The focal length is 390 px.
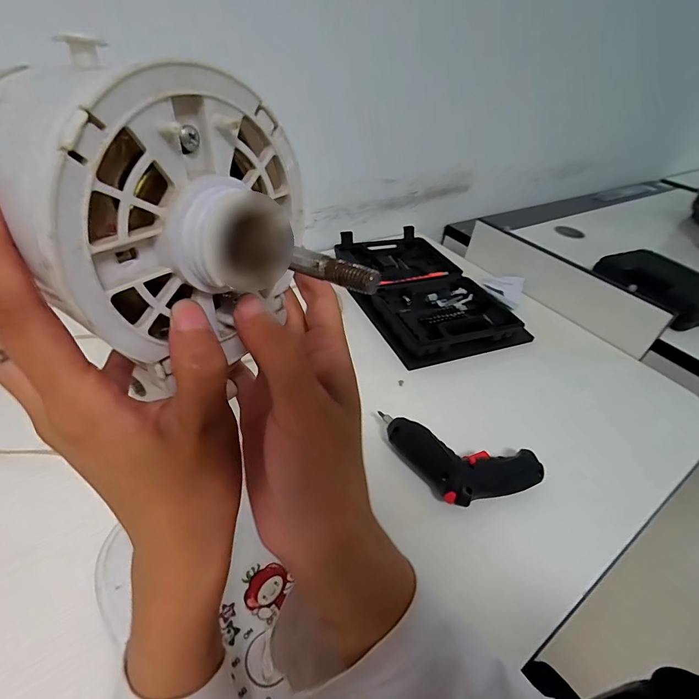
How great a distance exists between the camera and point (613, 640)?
4.321 ft

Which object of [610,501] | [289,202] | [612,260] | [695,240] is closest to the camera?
[289,202]

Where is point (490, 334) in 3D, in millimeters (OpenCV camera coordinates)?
(221, -24, 607)

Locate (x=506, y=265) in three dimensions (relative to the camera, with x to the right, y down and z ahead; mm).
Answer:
(319, -171, 791)

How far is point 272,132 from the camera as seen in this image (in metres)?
0.152

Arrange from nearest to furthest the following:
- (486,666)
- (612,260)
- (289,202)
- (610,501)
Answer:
(289,202) < (486,666) < (610,501) < (612,260)

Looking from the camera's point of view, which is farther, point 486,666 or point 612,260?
point 612,260

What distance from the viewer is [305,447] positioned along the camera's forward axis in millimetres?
142

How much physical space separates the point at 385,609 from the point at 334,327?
126 millimetres

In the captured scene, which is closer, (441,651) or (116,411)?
(116,411)

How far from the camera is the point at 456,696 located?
176 millimetres

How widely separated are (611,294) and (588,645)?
1.355 meters

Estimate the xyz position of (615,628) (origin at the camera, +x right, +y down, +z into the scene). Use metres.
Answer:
(0.906, 0.949, 1.322)

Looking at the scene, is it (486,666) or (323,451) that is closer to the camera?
(323,451)

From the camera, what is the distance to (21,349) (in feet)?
0.399

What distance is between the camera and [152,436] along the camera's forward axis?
0.142 meters

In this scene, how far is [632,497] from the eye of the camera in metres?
0.617

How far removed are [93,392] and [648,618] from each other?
1809 millimetres

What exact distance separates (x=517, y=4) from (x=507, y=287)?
79.6cm

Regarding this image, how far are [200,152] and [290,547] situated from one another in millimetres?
155

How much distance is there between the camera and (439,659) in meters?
0.174

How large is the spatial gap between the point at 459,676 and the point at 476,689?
0.046ft

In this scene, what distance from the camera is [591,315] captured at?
73.2 centimetres
